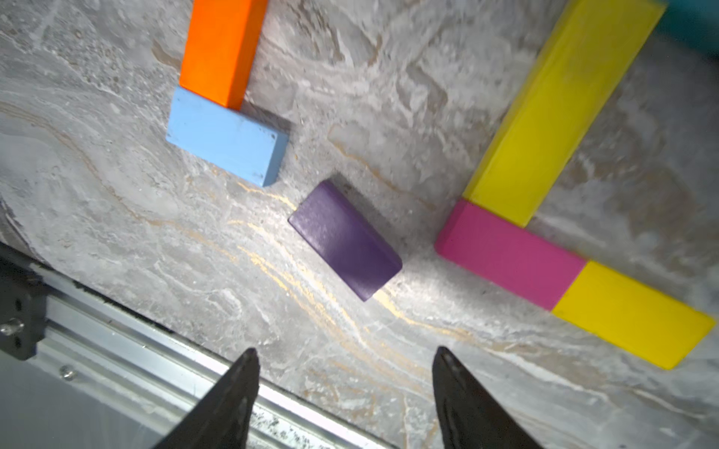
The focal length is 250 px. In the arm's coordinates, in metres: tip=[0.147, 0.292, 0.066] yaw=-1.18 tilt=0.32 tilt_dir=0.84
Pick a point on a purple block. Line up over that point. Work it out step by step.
Purple block: pixel (344, 241)
Going straight down, the gripper lands at: (362, 304)
Error right in the image ≈ -0.010 m
Error up in the image ≈ 0.033 m
Image right, in the arm's axes = (cos(yaw), sin(yaw)) = (cos(-1.18), sin(-1.18)) = (0.381, -0.925)
Image up, in the arm's axes = (-sin(yaw), cos(yaw)) = (0.925, 0.381)
Move = error right * image right + error up * image up = -0.010 * (0.381, -0.925) + 0.033 * (0.925, 0.381) = (0.027, 0.022) m
Goal = tip + move = (0.147, 0.292) + (0.027, 0.022) = (0.174, 0.314) m
Distance to move = sqrt(0.027^2 + 0.022^2) = 0.035 m
Lined up to begin with (within 0.02 m)? 0.035 >= 0.02, so no
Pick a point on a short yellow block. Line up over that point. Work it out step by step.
Short yellow block: pixel (630, 311)
Going straight down, the gripper lands at: (362, 304)
Error right in the image ≈ 0.126 m
Error up in the image ≈ 0.007 m (measured parallel to the ground, though from here the point appears below the landing spot)
Image right, in the arm's axes = (cos(yaw), sin(yaw)) = (cos(-1.18), sin(-1.18)) = (0.381, -0.925)
Image up, in the arm's axes = (-sin(yaw), cos(yaw)) = (0.925, 0.381)
Move = error right * image right + error up * image up = 0.126 * (0.381, -0.925) + 0.007 * (0.925, 0.381) = (0.054, -0.114) m
Goal = tip + move = (0.147, 0.292) + (0.054, -0.114) = (0.201, 0.178) m
Distance to move = sqrt(0.054^2 + (-0.114)^2) = 0.126 m
Lined up to begin with (within 0.02 m)? 0.126 >= 0.02, so no
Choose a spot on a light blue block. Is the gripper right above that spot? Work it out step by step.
Light blue block: pixel (225, 136)
Going straight down, the gripper lands at: (362, 304)
Error right in the image ≈ -0.074 m
Error up in the image ≈ 0.083 m
Image right, in the arm's axes = (cos(yaw), sin(yaw)) = (cos(-1.18), sin(-1.18)) = (0.381, -0.925)
Image up, in the arm's axes = (-sin(yaw), cos(yaw)) = (0.925, 0.381)
Move = error right * image right + error up * image up = -0.074 * (0.381, -0.925) + 0.083 * (0.925, 0.381) = (0.049, 0.100) m
Goal = tip + move = (0.147, 0.292) + (0.049, 0.100) = (0.196, 0.392) m
Distance to move = sqrt(0.049^2 + 0.100^2) = 0.111 m
Lined up (within 0.02 m)? 0.111 >= 0.02, so no
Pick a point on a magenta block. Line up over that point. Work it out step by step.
Magenta block: pixel (506, 254)
Going straight down, the gripper lands at: (362, 304)
Error right in the image ≈ 0.069 m
Error up in the image ≈ 0.031 m
Image right, in the arm's axes = (cos(yaw), sin(yaw)) = (cos(-1.18), sin(-1.18)) = (0.381, -0.925)
Image up, in the arm's axes = (-sin(yaw), cos(yaw)) = (0.925, 0.381)
Move = error right * image right + error up * image up = 0.069 * (0.381, -0.925) + 0.031 * (0.925, 0.381) = (0.055, -0.052) m
Goal = tip + move = (0.147, 0.292) + (0.055, -0.052) = (0.202, 0.240) m
Distance to move = sqrt(0.055^2 + (-0.052)^2) = 0.076 m
Lined up to begin with (within 0.02 m)? 0.076 >= 0.02, so no
